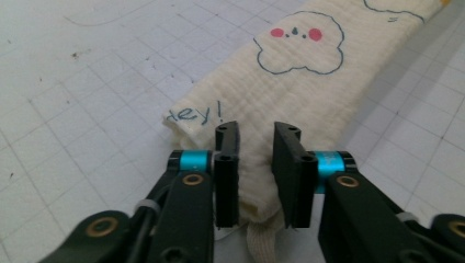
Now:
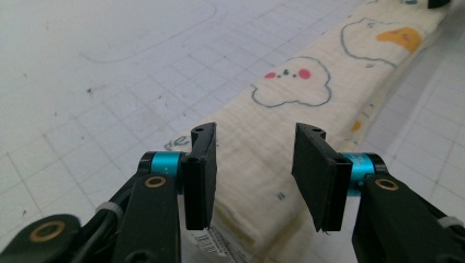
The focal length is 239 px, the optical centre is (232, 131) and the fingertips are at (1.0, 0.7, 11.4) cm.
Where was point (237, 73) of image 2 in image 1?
[229, 32]
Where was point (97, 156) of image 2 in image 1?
[82, 119]
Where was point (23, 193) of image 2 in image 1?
[10, 157]
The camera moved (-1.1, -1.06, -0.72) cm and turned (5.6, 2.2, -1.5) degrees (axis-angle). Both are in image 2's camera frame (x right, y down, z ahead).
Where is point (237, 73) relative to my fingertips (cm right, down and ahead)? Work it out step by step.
In image 1: (229, 32)
Lens distortion: small
Corrected for the turn = (229, 32) rotated by (-5.6, -2.2, 1.5) degrees = (222, 58)
Disparity in x = 222 - 237 = -15 px
Pixels from centre = 222 - 232 = -10 px
Depth = (focal length × move right - pixels from centre × move ahead) / disparity = (239 × (-1.1) - (-10) × (-0.72)) / (-15) = (-262.9 - 7.2) / (-15) = -270.1 / (-15) = 18.0 cm
Right of the camera = (x - centre x) × depth / focal length = (237 - 232) × 18.0 / 239 = 0.4 cm
Down from the camera = (y - centre y) × depth / focal length = (73 - 131) × 18.0 / 239 = -4.4 cm
Offset = (right, down, depth) - fingertips = (0.4, -4.4, 18.0) - (1.0, 0.7, 11.4) = (-0.6, -5.1, 6.6) cm
Between the fingers? no
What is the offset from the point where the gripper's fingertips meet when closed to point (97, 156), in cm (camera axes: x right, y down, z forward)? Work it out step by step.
In image 1: (82, 119)
Lens distortion: small
Corrected for the turn = (82, 119) rotated by (-5.6, -2.2, 1.5) degrees = (69, 138)
Disparity in x = 69 - 97 = -28 px
Pixels from centre = 69 - 232 = -163 px
Depth = (focal length × move right - pixels from centre × move ahead) / disparity = (239 × (-1.1) - (-163) × (-0.72)) / (-28) = (-262.9 - 117.36) / (-28) = -380.26 / (-28) = 13.6 cm
Right of the camera = (x - centre x) × depth / focal length = (97 - 232) × 13.6 / 239 = -7.7 cm
Down from the camera = (y - centre y) × depth / focal length = (156 - 131) × 13.6 / 239 = 1.4 cm
Offset = (right, down, depth) - fingertips = (-7.7, 1.4, 13.6) - (1.0, 0.7, 11.4) = (-8.7, 0.7, 2.2) cm
Between the fingers? no
